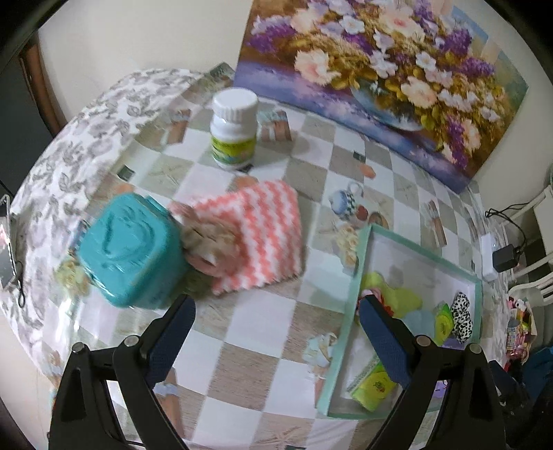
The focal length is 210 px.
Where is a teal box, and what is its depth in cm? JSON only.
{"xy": [129, 252], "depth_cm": 13.0}
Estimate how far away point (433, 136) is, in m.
0.317
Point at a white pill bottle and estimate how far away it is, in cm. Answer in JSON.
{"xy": [233, 127], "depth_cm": 21.3}
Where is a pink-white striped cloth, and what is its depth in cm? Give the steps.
Position in the image: (263, 210)
Opposite edges: (242, 189), (265, 284)
Size in pixels = sqrt((265 - 242)^2 + (284 - 189)^2) = 98 px
Actual size: about 10.2 cm
Distance from the camera = focal length * actual size / size in pixels = 210 * 10.2 / 98 = 21.9 cm
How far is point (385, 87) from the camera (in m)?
0.285
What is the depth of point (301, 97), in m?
0.352
